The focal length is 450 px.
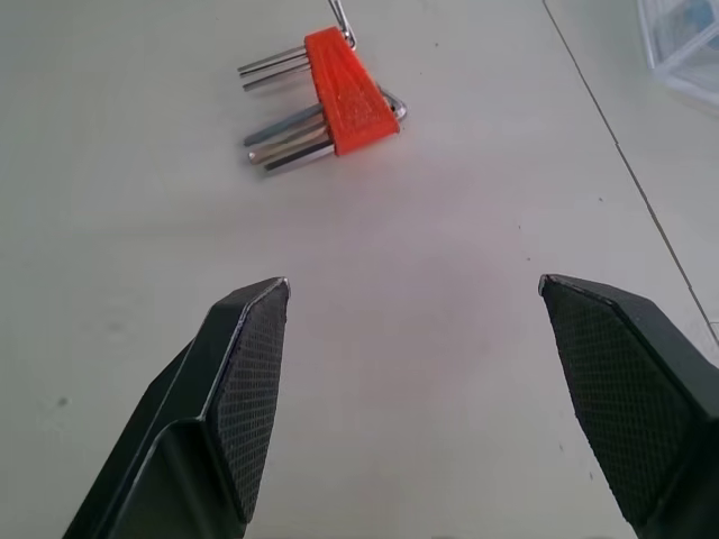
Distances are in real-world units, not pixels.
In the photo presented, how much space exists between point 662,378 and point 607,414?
0.054 feet

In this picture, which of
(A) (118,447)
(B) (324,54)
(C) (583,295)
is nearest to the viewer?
(A) (118,447)

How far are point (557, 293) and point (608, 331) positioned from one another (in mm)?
22

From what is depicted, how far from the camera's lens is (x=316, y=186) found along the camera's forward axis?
0.623 ft

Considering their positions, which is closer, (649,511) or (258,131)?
(649,511)

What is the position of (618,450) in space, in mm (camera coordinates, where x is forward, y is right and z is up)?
(72, 43, -30)

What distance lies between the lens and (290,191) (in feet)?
0.61

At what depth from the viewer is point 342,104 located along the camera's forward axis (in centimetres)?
18.7

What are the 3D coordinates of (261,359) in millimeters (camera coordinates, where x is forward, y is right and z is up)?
(80, -17, -16)

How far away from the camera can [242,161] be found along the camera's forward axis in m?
0.18

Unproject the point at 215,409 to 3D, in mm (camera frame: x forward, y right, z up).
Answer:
(61, -19, -19)

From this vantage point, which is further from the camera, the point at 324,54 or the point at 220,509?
the point at 324,54

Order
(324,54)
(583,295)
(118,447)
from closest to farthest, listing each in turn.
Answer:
(118,447) → (583,295) → (324,54)

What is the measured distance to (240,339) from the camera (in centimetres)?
7.1

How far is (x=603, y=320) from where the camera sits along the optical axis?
0.07 m

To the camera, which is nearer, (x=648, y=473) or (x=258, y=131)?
(x=648, y=473)

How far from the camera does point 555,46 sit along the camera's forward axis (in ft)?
0.91

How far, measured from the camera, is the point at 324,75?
0.19 meters

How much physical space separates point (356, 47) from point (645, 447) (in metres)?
0.21

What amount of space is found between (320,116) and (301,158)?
0.03 m

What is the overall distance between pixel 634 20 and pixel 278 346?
12.93 inches

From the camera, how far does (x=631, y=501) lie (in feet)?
0.22

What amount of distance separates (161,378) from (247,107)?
0.517 ft
